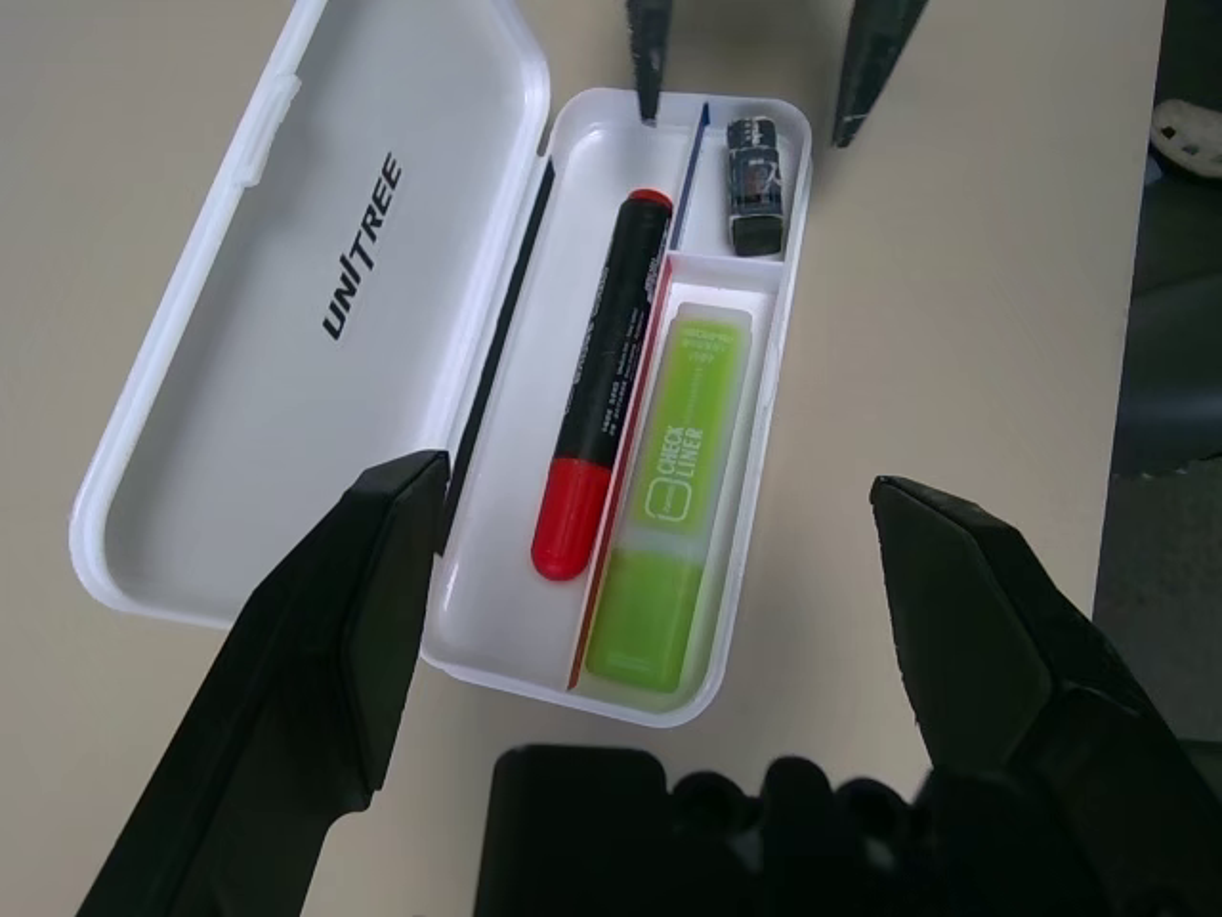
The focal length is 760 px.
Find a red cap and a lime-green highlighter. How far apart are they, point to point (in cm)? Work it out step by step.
Red cap: pixel (575, 497), depth ≈ 21.3 cm
Lime-green highlighter: pixel (663, 535), depth ≈ 20.6 cm
Difference across the image ≈ 2.6 cm
Depth difference = 21.3 - 20.6 = 0.7 cm
Straight-line distance = sqrt(difference across the image^2 + depth difference^2) = sqrt(2.6^2 + 0.7^2) = 2.7 cm
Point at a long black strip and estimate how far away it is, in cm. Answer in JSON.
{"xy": [548, 172], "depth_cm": 25.7}
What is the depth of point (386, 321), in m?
0.208
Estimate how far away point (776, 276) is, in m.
0.234
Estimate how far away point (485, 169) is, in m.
0.240
